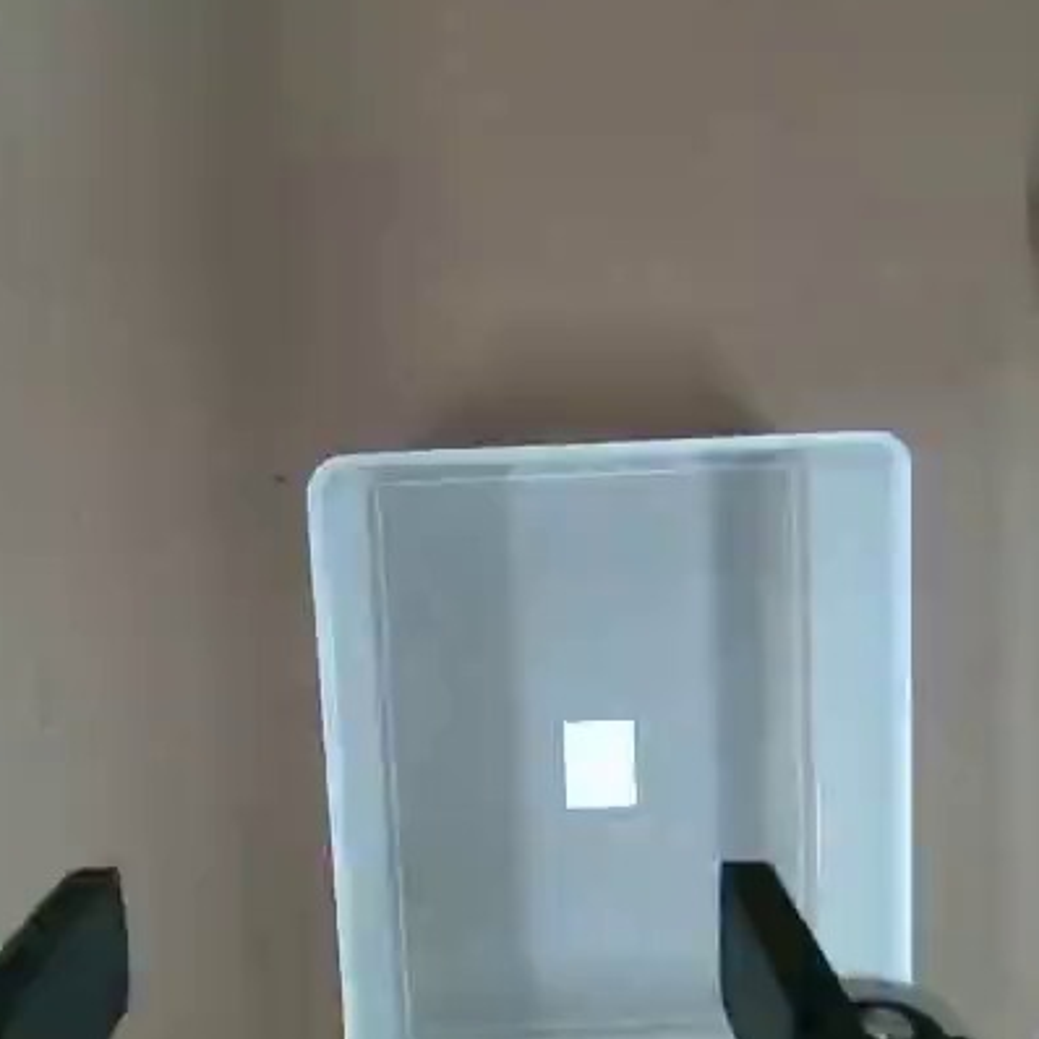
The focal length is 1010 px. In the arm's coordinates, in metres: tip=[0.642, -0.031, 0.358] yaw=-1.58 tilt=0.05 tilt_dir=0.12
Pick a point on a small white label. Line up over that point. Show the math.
Small white label: pixel (596, 745)
Spot straight below the gripper: (477, 581)
Gap right in the picture ≈ 0.059 m
Gap up in the picture ≈ -0.083 m
Picture right, in the arm's axes = (cos(yaw), sin(yaw)) = (cos(-1.58), sin(-1.58)) = (-0.009, -1.000)
Picture up, in the arm's axes = (-sin(yaw), cos(yaw)) = (1.000, -0.009)
Move = gap right × picture right + gap up × picture up = 0.059 × (-0.009, -1.000) + (-0.083) × (1.000, -0.009) = (-0.084, -0.058) m
Goal = tip + move = (0.642, -0.031) + (-0.084, -0.058) = (0.558, -0.089) m
Distance to move = √((-0.084)² + (-0.058)²) = 0.102 m
Lined up before the move (within 0.02 m)? 0.102 ≥ 0.02, so no
